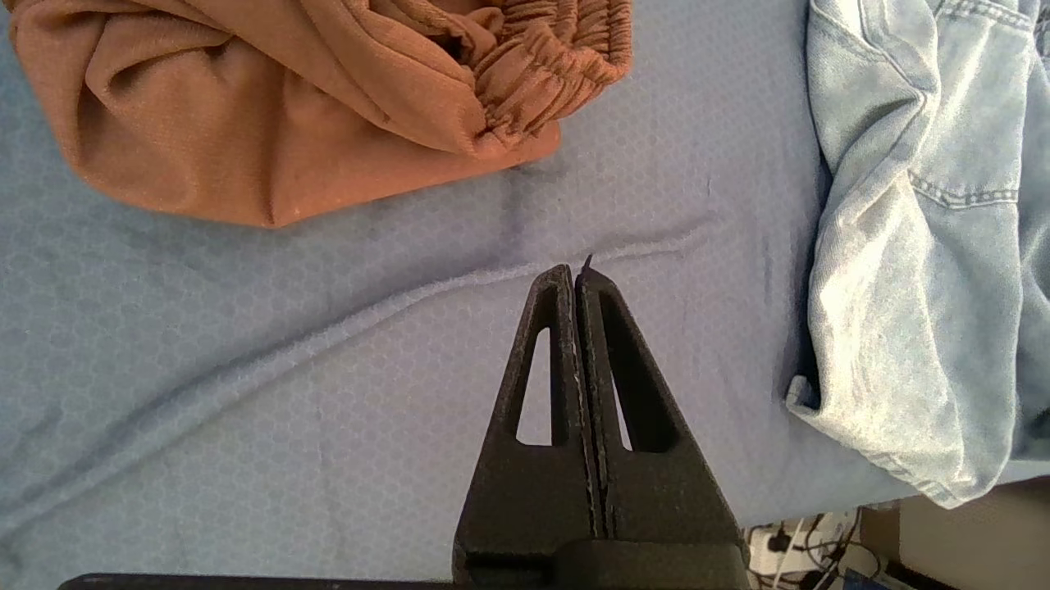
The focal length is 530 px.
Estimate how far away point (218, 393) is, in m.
0.22
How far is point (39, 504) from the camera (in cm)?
19.6
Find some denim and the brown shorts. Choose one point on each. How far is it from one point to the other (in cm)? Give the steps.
Denim: at (902, 246), depth ≈ 37.7 cm
Brown shorts: at (286, 106), depth ≈ 20.8 cm
Difference in the image plane ≈ 36.6 cm
Depth difference = 37.7 - 20.8 = 16.9 cm
Total distance = √(difference in the image plane² + depth difference²) = √(36.6² + 16.9²) = 40.3 cm
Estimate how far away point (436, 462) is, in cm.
26.8
